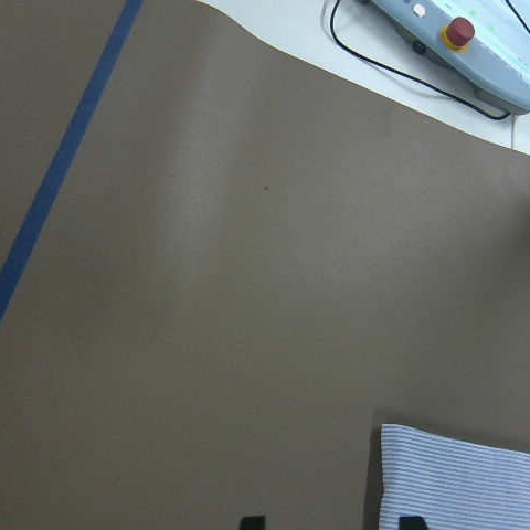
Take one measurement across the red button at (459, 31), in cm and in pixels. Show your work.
Actual size ≈ 2.9 cm
Opposite edges: (450, 41), (469, 22)
Size in the image = √((469 − 450)² + (41 − 22)²) = 27 px
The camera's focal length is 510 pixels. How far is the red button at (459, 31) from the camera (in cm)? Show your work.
Depth = focal length × actual size / size in the image = 510 × 2.9 / 27 = 54.8 cm
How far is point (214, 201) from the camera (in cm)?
32.3
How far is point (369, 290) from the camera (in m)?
0.342
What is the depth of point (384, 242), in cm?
35.9
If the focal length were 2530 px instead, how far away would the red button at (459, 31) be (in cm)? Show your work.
Depth = focal length × actual size / size in the image = 2530 × 2.9 / 27 = 271.7 cm
